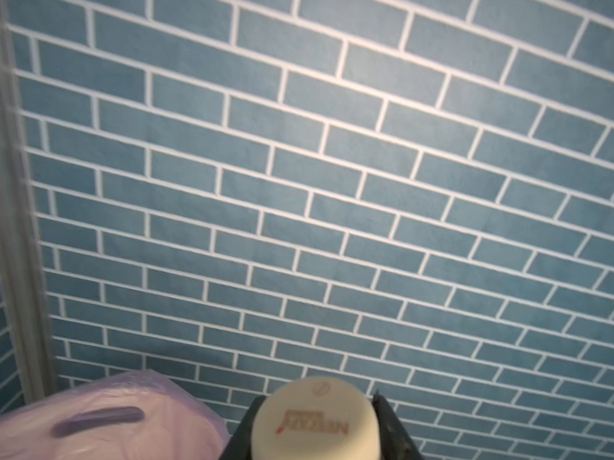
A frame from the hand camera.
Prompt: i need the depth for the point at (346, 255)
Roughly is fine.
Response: roughly 409 millimeters

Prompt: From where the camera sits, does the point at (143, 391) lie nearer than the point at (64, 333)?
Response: yes

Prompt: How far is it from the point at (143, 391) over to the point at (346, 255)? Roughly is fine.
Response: roughly 305 millimeters

